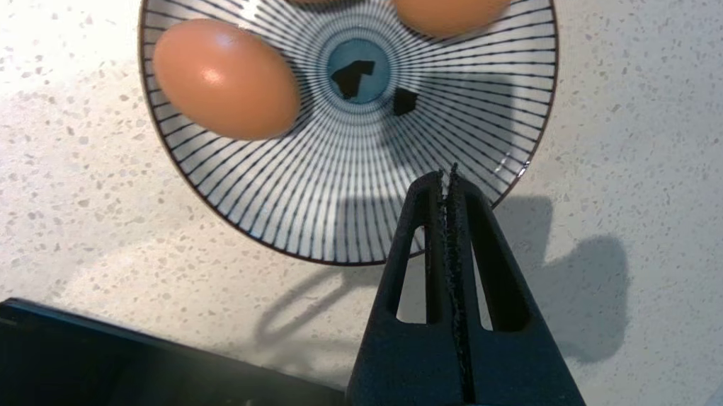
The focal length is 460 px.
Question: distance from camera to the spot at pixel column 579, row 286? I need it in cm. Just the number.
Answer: 29.0

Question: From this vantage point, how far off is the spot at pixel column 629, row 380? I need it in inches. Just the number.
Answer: 12.8

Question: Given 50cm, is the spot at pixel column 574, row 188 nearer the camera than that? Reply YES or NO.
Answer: YES

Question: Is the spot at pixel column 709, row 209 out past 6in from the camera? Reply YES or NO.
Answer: YES

